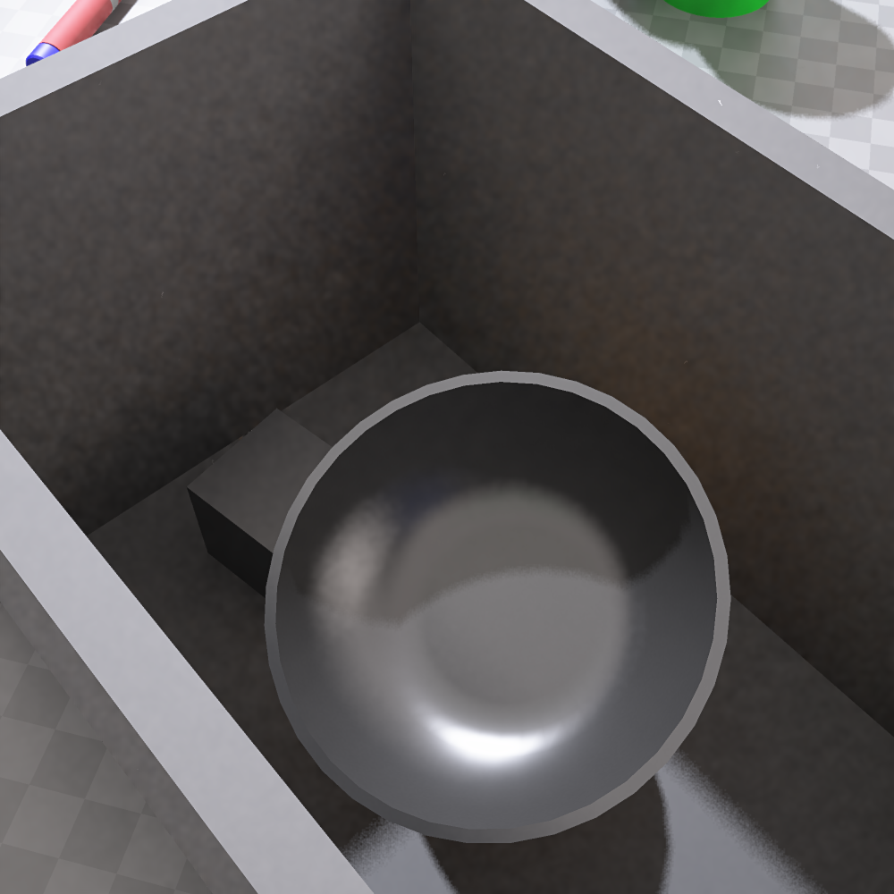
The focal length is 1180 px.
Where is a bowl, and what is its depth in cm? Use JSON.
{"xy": [497, 607], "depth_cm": 30.5}
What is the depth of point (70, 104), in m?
0.29
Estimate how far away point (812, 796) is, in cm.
35.5
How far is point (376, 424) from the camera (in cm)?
30.2
